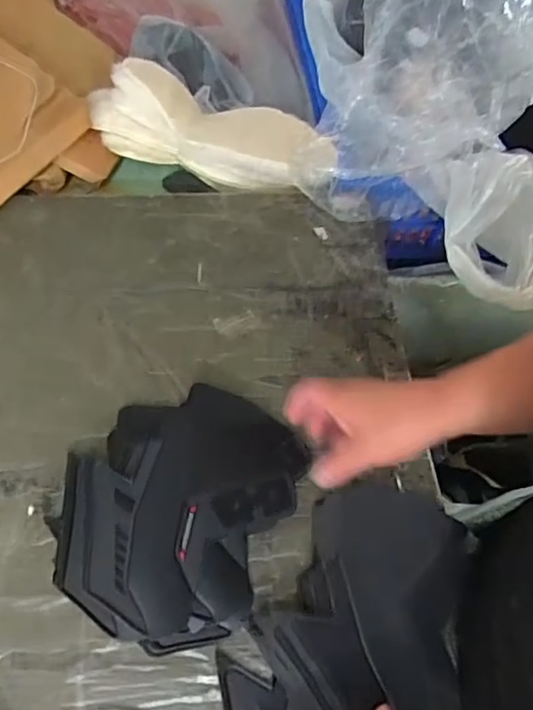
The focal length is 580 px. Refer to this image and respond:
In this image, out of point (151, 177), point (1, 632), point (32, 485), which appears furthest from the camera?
point (151, 177)

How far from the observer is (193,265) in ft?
2.05

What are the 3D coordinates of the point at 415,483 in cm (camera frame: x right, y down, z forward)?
(13.0, 11.2, 52.4)

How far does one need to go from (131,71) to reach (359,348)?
414 mm

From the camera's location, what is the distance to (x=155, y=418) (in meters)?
0.51

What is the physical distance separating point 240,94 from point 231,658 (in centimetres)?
66.6

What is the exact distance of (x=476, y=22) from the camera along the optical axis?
0.60m

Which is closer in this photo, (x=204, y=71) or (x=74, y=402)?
(x=74, y=402)

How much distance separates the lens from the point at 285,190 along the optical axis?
689mm

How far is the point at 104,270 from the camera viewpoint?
601mm

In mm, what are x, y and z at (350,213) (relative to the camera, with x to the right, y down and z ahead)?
(93, -160, 651)

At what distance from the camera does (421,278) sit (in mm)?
769

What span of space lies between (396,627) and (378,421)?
15.8 centimetres

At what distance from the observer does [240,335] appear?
1.921ft

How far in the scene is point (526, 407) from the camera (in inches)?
16.33

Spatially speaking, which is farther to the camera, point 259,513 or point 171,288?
point 171,288

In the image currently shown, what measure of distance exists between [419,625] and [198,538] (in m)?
0.18

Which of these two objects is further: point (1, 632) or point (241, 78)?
point (241, 78)

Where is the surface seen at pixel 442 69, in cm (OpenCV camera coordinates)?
(19.7, -32.2, 64.8)

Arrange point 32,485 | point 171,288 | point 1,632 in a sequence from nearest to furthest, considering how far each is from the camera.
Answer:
point 1,632
point 32,485
point 171,288

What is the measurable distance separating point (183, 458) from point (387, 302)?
275mm

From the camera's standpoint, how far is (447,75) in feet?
2.15

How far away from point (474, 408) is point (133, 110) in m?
0.51
